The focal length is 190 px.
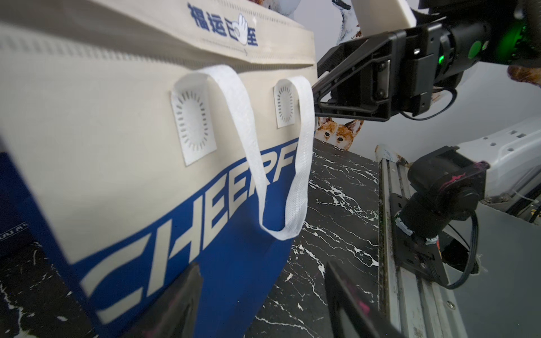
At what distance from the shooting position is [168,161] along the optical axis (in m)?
0.071

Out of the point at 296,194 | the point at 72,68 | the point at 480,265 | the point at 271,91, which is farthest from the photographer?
the point at 480,265

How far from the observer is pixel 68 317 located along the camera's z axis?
0.596ft

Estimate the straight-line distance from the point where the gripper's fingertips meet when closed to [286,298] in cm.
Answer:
17.4

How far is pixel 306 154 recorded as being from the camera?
14.6cm

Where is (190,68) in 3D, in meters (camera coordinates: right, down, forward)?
(-0.031, -0.038, 0.079)

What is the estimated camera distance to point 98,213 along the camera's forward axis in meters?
0.054

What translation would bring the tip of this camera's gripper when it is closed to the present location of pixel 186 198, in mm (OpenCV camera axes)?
(-33, -37, -16)

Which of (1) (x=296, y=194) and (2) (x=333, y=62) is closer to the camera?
(1) (x=296, y=194)

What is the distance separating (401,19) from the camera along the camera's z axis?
0.526 feet

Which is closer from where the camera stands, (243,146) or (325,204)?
(243,146)

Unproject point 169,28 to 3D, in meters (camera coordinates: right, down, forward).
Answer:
(-0.033, -0.045, 0.067)

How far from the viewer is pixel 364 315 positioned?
0.066 m

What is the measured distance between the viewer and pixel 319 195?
406 millimetres

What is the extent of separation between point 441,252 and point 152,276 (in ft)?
1.522

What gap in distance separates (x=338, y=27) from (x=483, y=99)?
40.6 centimetres

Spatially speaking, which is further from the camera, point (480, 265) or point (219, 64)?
point (480, 265)

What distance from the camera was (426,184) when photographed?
0.295 metres

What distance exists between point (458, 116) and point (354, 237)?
46.0 cm

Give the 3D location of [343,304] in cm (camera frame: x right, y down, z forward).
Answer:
(3.2, 5.3, 7.7)

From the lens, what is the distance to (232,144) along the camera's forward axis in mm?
99

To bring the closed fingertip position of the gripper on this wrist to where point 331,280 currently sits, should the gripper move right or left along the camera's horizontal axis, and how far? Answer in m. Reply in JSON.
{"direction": "right", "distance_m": 0.031}

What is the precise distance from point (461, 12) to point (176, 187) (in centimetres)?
27.1

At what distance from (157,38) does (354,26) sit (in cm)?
64.2

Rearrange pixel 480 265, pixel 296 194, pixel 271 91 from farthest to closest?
1. pixel 480 265
2. pixel 296 194
3. pixel 271 91

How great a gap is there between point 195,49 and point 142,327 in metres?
0.096

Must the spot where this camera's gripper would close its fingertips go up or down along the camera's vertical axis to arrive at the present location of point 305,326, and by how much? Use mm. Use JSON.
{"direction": "down", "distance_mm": 120}
